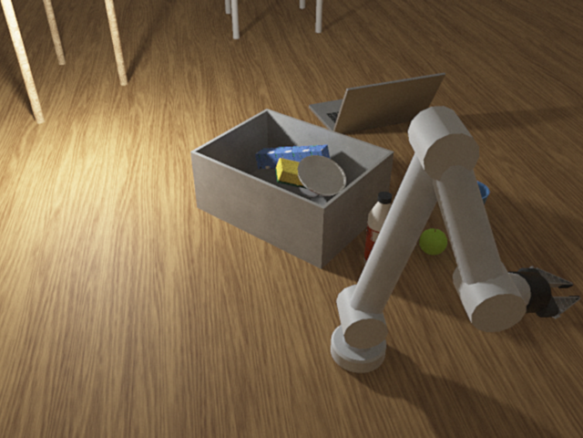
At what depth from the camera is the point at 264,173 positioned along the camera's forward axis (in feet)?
5.349

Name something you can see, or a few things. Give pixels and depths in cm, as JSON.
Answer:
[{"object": "bowl", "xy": [322, 175], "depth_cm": 138.0}, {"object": "box", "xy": [291, 153], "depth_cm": 148.1}, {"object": "laptop", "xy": [378, 104], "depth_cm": 175.3}]

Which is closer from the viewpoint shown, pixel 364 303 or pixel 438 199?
pixel 438 199

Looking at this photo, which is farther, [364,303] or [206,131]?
[206,131]

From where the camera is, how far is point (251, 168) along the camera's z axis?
5.331 ft

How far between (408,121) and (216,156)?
73.2 centimetres

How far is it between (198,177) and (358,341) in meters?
0.628

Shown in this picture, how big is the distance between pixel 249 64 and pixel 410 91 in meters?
0.809

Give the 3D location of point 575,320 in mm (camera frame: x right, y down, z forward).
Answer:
(577, 207, 1185)

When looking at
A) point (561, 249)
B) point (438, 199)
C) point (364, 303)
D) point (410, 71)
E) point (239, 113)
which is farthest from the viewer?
point (410, 71)

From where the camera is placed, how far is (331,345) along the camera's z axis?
43.38 inches

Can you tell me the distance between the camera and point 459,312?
3.939 feet

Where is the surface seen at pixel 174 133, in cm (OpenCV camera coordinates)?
(-38.1, -27.7, 183.3)

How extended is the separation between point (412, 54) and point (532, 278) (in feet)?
5.472

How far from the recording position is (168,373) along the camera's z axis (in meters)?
1.066

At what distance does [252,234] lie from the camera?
140.5 centimetres

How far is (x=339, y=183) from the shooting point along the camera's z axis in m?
1.367

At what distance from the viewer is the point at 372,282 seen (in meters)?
0.973
